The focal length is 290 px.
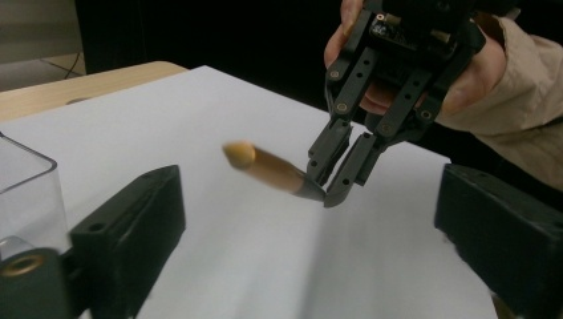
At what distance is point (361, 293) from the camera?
9.11 inches

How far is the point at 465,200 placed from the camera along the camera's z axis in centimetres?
7.8

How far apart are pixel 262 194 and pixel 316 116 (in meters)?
0.251

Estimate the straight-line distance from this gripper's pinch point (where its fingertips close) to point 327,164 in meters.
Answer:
0.037

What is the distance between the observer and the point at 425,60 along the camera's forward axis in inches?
6.22

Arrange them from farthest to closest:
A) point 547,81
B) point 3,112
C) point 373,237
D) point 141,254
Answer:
point 3,112
point 373,237
point 547,81
point 141,254

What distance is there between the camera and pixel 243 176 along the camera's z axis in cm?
31.9

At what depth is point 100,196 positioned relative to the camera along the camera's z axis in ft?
0.801

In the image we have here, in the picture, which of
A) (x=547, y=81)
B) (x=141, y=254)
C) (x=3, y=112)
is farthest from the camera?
(x=3, y=112)

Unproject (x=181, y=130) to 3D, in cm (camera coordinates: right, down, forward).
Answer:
(-12.7, -3.6, 36.3)

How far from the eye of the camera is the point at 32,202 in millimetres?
137

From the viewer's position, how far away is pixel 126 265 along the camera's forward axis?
2.44 inches

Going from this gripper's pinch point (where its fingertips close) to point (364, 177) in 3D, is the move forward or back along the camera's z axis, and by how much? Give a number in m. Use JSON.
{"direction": "forward", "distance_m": 0.035}

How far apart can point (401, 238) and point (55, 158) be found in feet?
1.141

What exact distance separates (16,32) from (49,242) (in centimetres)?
163.9

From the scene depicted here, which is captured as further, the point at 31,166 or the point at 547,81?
the point at 547,81

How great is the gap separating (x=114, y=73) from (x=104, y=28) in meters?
0.896

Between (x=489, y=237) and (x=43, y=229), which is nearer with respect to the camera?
(x=489, y=237)

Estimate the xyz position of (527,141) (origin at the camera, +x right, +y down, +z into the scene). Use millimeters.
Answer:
(189, -14, 220)

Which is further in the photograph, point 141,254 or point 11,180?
point 11,180

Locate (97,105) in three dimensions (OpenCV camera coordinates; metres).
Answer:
(-0.234, -0.068, 0.362)

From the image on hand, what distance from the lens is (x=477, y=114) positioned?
0.212 metres

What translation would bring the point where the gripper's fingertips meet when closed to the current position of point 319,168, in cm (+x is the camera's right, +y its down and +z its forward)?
(0.9, -0.3, 3.2)

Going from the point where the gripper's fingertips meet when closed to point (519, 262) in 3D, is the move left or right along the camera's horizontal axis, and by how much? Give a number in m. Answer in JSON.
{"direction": "right", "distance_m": 0.041}

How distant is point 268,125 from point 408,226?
0.768 ft

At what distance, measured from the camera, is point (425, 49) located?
0.505 feet

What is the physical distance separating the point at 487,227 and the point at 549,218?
1.2 centimetres
